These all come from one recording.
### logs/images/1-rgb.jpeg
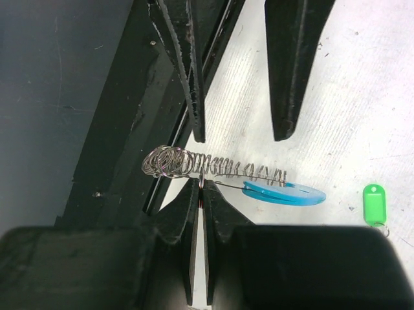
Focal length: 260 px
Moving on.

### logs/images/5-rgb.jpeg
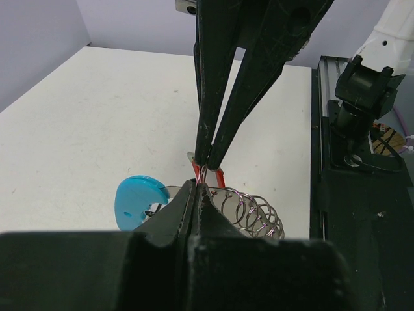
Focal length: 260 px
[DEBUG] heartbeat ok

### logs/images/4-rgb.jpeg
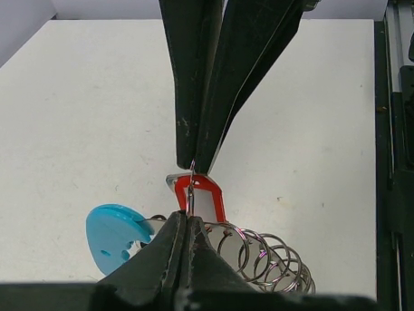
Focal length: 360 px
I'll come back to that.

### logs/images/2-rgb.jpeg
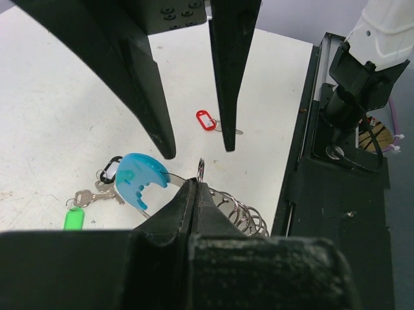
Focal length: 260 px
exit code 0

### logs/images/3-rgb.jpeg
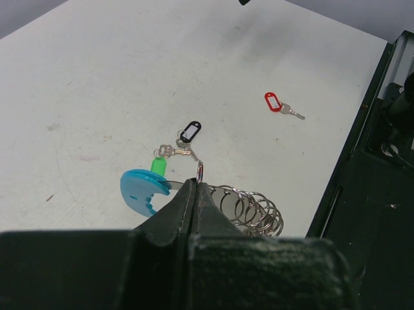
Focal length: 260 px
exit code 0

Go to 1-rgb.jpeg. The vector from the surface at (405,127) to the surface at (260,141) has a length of 161 millimetres.
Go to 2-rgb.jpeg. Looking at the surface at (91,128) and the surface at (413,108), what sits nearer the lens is the surface at (91,128).
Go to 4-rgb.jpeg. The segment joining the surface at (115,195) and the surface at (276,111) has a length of 260 millimetres.
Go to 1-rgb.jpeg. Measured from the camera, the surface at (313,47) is 89 millimetres away.
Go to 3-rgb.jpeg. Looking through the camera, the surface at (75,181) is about 388 millimetres away.
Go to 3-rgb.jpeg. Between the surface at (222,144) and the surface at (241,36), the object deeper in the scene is the surface at (241,36).
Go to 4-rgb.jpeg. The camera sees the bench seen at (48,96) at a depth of 637 millimetres.
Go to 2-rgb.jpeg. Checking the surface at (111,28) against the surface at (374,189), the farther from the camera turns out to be the surface at (374,189).
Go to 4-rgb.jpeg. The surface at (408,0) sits 674 millimetres from the camera.
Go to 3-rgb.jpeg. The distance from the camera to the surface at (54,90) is 471 millimetres.
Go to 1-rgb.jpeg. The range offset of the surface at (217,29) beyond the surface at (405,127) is 60 millimetres.
